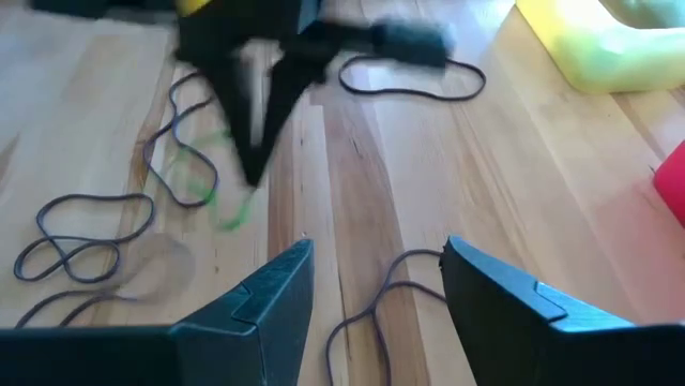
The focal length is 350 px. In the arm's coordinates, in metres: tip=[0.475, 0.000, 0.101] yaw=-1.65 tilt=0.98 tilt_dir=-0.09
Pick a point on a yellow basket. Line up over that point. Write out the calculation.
Yellow basket: at (612, 41)
Spot straight below the gripper: (363, 335)
Error right in the image ≈ 0.197 m
Error up in the image ≈ 0.207 m
Image right, in the arm's axes = (cos(yaw), sin(yaw)) = (cos(-1.65), sin(-1.65)) = (-0.079, -0.997)
Image up, in the arm's axes = (-sin(yaw), cos(yaw)) = (0.997, -0.079)
Move = error right * image right + error up * image up = 0.197 * (-0.079, -0.997) + 0.207 * (0.997, -0.079) = (0.191, -0.213) m
Goal = tip + move = (0.475, 0.000) + (0.191, -0.213) = (0.666, -0.213) m
Distance to move = sqrt(0.191^2 + (-0.213)^2) = 0.286 m
Lined up before moving (within 0.02 m)? 0.286 >= 0.02, so no
